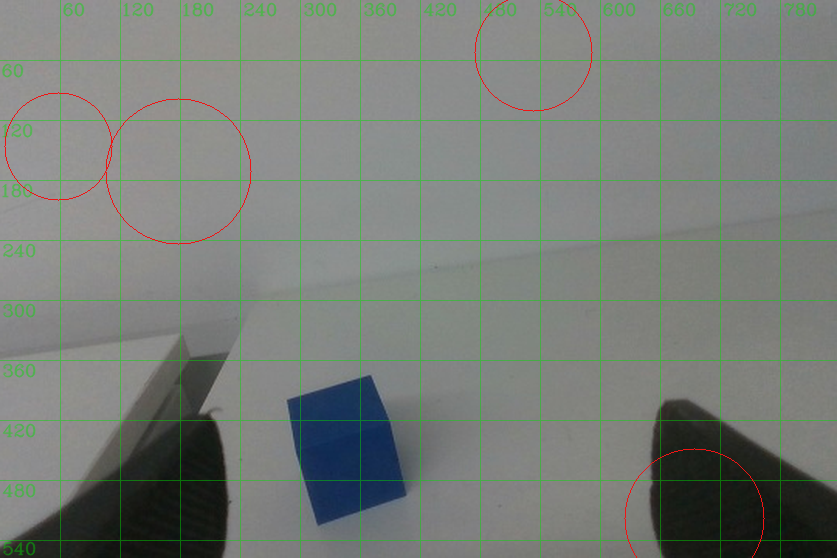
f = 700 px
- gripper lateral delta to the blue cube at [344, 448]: left 4.0 cm
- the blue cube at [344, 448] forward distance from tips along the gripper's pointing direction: 20.2 cm
